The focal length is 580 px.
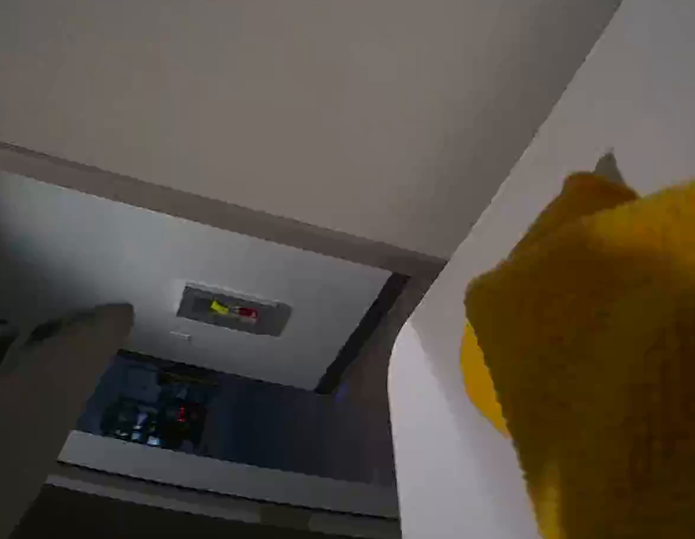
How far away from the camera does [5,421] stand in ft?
0.252

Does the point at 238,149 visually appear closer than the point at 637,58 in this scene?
No

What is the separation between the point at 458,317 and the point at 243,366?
11.254 ft

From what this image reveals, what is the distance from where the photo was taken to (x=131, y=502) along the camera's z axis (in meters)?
1.226

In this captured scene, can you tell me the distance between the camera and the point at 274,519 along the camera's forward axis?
4.374ft

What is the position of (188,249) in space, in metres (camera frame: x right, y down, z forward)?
(-0.798, -0.077, 2.895)

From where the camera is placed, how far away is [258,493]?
4.478 feet

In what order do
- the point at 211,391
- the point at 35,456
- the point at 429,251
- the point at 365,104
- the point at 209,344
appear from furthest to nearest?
the point at 211,391 → the point at 209,344 → the point at 429,251 → the point at 365,104 → the point at 35,456

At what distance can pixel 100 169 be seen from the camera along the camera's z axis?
54.5cm

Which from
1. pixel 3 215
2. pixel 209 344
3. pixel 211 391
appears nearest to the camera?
pixel 3 215

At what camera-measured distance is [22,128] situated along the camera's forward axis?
505 mm

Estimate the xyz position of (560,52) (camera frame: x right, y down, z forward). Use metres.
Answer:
(0.181, -0.175, 0.456)

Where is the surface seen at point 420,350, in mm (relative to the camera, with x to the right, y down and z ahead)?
(66, 74, 529)

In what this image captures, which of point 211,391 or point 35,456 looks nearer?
point 35,456

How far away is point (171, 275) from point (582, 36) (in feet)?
9.381

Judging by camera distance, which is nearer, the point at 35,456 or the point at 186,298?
the point at 35,456

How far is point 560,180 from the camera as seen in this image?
38.5cm

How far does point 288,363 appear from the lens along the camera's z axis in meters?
3.727

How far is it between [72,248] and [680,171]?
306.0 centimetres

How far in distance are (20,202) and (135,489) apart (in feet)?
6.410

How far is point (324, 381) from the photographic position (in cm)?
389.0

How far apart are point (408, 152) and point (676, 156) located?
0.273 m

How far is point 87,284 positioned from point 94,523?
2213 millimetres
